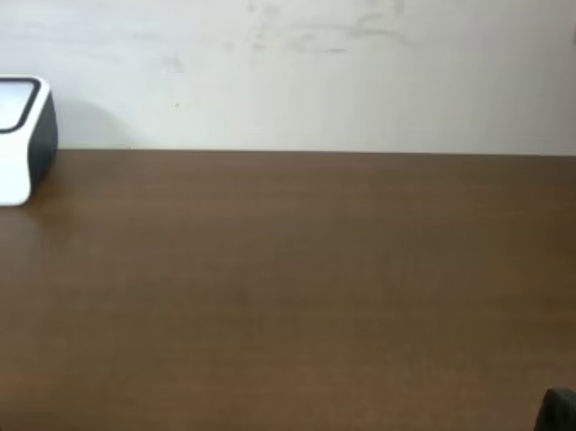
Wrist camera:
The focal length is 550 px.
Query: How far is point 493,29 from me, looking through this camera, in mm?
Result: about 582 mm
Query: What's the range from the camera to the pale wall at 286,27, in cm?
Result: about 57.0 cm
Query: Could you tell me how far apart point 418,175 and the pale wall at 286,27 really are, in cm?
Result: about 20.9 cm
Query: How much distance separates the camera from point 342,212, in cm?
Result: about 51.5 cm
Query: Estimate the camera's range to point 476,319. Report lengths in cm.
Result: about 38.7 cm
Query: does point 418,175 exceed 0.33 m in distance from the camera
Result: yes
